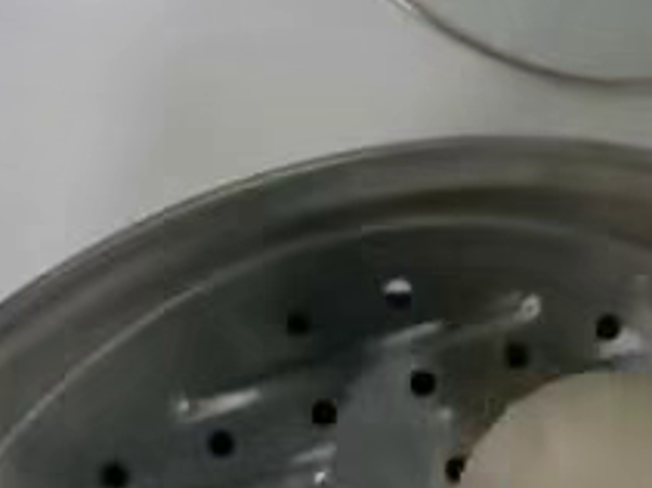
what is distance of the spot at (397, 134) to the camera Depth: 40.3 cm.
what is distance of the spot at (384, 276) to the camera Depth: 25.1 cm.
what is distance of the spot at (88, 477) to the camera Depth: 24.6 cm.
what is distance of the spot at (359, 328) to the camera Depth: 25.1 cm.
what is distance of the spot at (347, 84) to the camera Depth: 40.3 cm.
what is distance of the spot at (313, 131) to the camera Depth: 40.2 cm.
